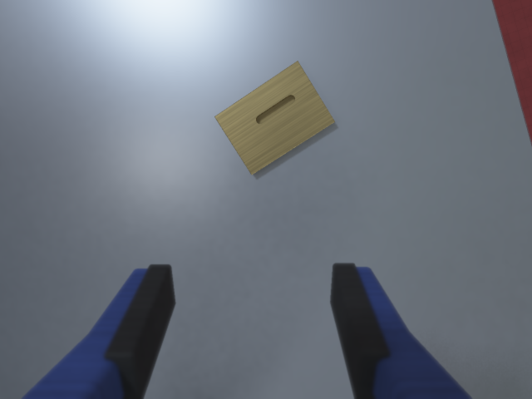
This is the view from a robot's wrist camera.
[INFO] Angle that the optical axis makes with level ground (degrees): 81 degrees
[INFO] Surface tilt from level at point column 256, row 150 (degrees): 0 degrees
